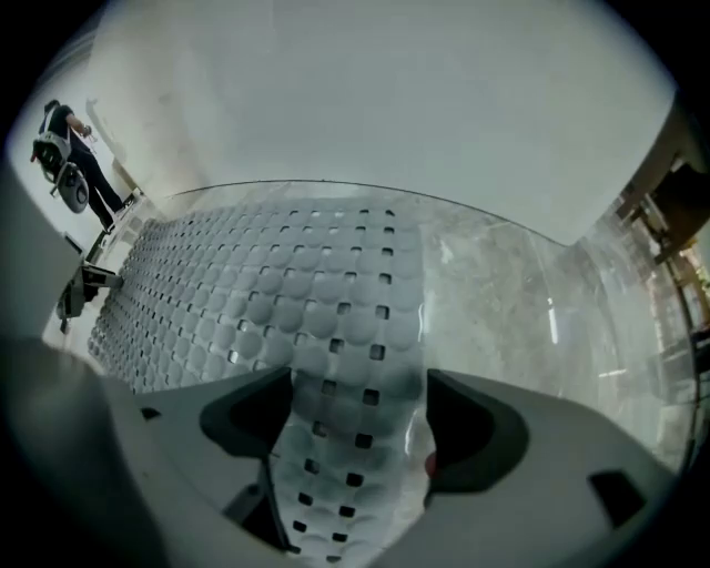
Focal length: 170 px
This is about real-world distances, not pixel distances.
the point at (x=267, y=221)–the point at (x=290, y=265) distance - 2.4 inches
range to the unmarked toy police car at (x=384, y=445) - Not found
the point at (x=314, y=294) depth - 4.4 inches
pixel of the mat - (x=332, y=298)
